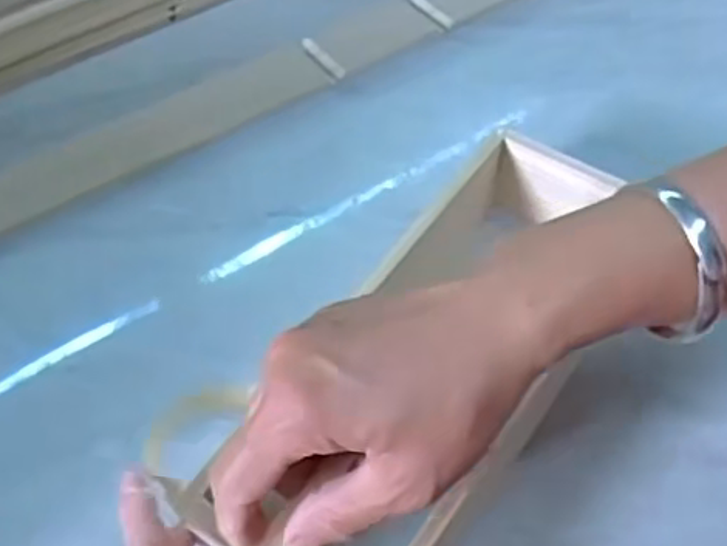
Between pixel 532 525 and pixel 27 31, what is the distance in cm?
49.8

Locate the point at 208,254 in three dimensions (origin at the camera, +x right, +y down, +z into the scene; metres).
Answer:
(-0.097, -0.012, 0.538)

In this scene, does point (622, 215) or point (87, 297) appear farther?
point (87, 297)

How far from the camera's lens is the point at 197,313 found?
503mm

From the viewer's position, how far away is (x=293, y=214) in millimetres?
561

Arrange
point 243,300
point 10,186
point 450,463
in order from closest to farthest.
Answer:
point 450,463, point 243,300, point 10,186

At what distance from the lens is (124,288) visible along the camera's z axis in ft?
1.705

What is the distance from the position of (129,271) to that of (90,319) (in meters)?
0.038

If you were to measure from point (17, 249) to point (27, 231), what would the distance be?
0.016 metres

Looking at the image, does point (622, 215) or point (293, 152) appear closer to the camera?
point (622, 215)

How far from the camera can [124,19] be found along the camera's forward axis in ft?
2.208

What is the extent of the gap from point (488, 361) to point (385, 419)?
0.129 feet

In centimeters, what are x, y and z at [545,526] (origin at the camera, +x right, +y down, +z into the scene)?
(8.4, 11.8, 42.0)

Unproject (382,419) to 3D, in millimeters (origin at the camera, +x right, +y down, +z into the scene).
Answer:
(6, 49, 296)

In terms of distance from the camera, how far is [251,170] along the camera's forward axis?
57.8 cm

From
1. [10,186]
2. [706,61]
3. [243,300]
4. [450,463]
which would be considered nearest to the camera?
[450,463]

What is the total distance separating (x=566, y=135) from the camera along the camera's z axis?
0.596 metres

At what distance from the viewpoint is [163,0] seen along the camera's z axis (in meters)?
0.682

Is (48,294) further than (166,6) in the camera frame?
No

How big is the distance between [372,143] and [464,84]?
87 mm

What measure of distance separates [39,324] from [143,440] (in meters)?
0.107

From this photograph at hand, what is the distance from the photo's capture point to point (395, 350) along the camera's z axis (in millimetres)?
305

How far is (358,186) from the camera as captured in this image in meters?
0.576
